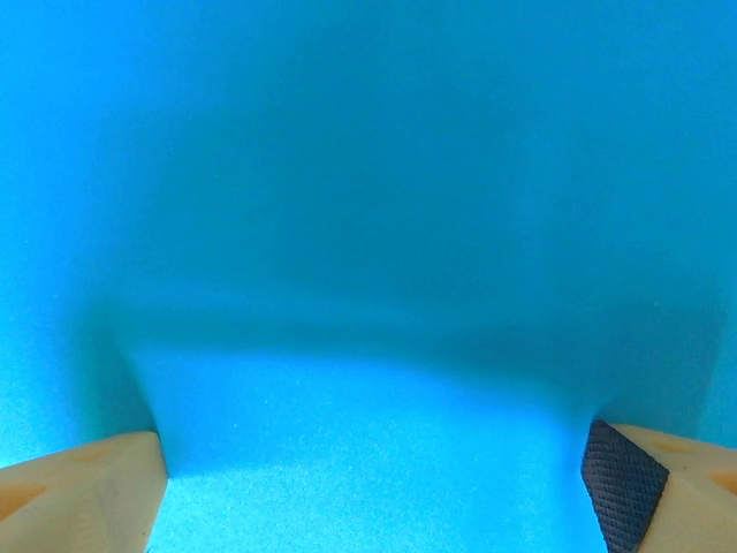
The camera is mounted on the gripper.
Does the spot at column 374, row 130 fall at a range of less than 0.09 metres from the camera? Answer: Yep.
Does the spot at column 607, row 452 fall at a range of less than 0.06 metres from the camera? Answer: Nope.
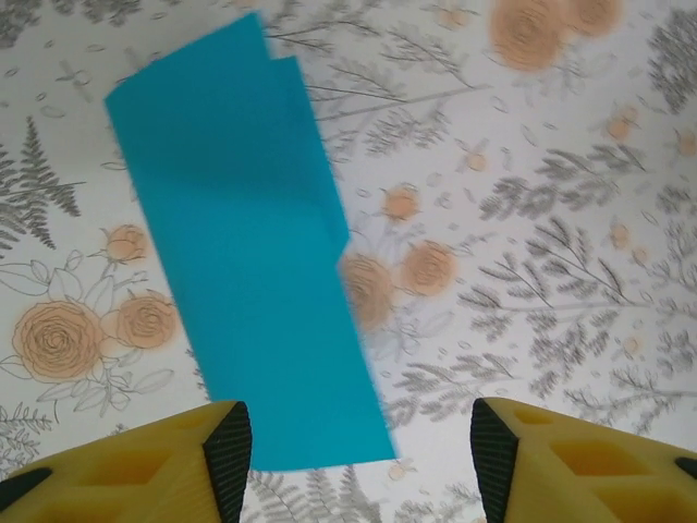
Does the spot at column 485, row 332 fall at a range of less than 0.3 metres from the camera? Answer: Yep.
Does the spot at column 427, row 482 fall at a range of less than 0.4 metres from the camera? Answer: Yep.
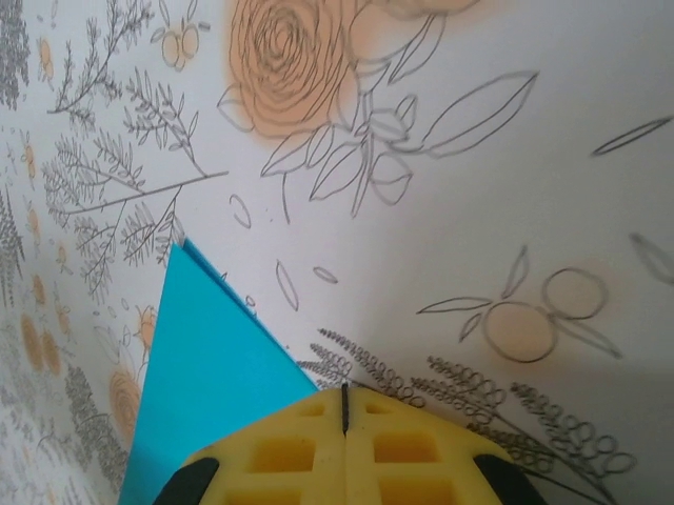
Does the spot at column 497, row 167 fall at a range of less than 0.1 metres from the camera? Answer: Yep.
Does the spot at column 521, row 413 fall at a range of less than 0.13 metres from the camera? Answer: Yep.
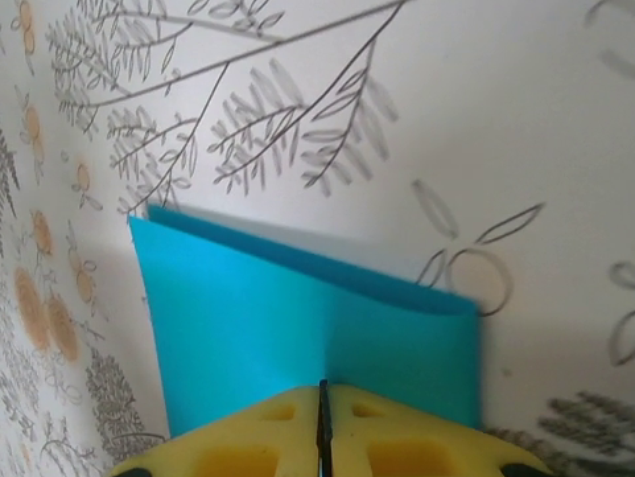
Does the spot at column 370, row 77 fall at a range of less than 0.033 metres from the camera? Answer: Nope.
Does the spot at column 111, row 131 fall at a range of less than 0.2 metres from the camera? Answer: Yep.
